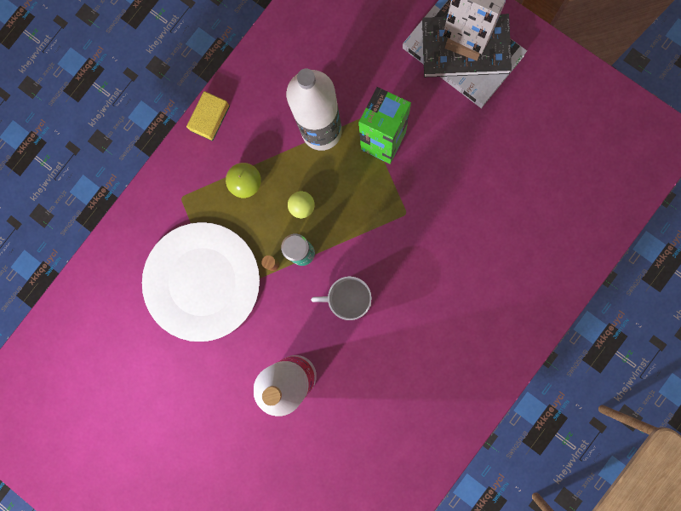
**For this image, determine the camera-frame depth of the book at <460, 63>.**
It's about 1.30m away.

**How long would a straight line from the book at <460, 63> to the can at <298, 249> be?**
Somewhere around 0.52m.

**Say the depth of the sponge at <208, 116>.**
Approximately 1.34m.

